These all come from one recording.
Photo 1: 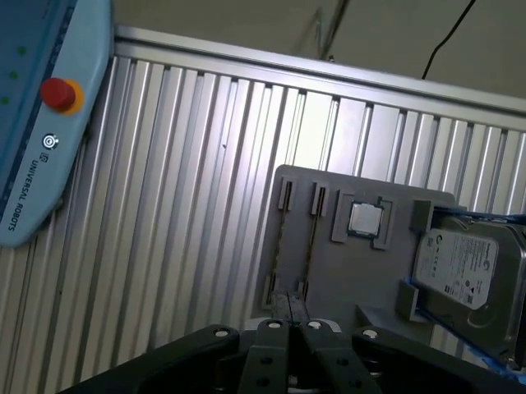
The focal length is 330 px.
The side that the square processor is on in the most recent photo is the right.
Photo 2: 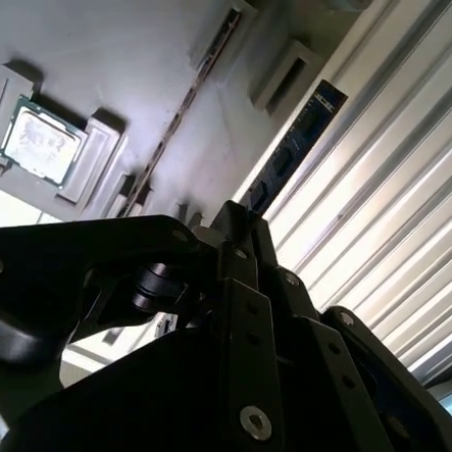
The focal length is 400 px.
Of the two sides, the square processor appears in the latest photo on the left.
